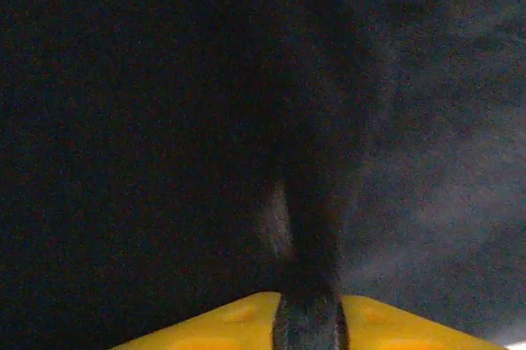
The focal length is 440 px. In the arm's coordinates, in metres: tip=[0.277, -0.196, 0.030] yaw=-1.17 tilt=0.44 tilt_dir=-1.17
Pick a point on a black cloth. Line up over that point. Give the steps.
Black cloth: pixel (495, 107)
Going straight down, the gripper lands at: (297, 292)
Gap right in the picture ≈ 0.056 m
Gap up in the picture ≈ 0.035 m
Picture right, in the arm's axes = (cos(yaw), sin(yaw)) = (cos(-1.17), sin(-1.17)) = (0.390, -0.921)
Picture up, in the arm's axes = (-sin(yaw), cos(yaw)) = (0.921, 0.390)
Move = gap right × picture right + gap up × picture up = 0.056 × (0.390, -0.921) + 0.035 × (0.921, 0.390) = (0.054, -0.038) m
Goal = tip + move = (0.277, -0.196) + (0.054, -0.038) = (0.331, -0.234) m
Distance to move = √(0.054² + (-0.038)²) = 0.066 m
Lined up before moving (within 0.02 m)? 0.066 ≥ 0.02, so no
